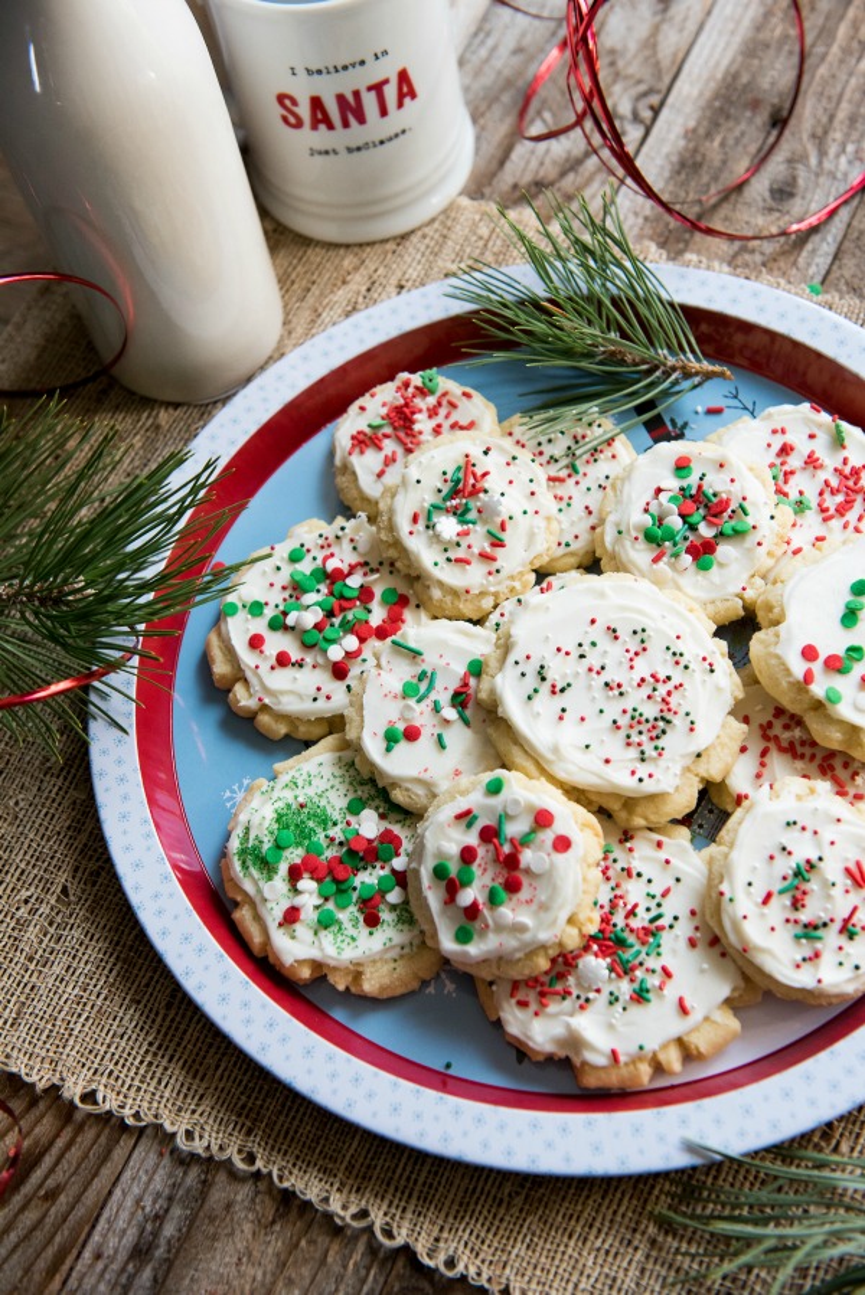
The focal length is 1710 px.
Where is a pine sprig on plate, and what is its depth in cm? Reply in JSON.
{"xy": [583, 321], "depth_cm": 60.2}
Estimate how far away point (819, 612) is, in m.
0.541
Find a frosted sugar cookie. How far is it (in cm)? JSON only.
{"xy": [630, 974], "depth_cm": 52.0}
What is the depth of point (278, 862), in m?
0.549
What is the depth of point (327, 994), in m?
0.550
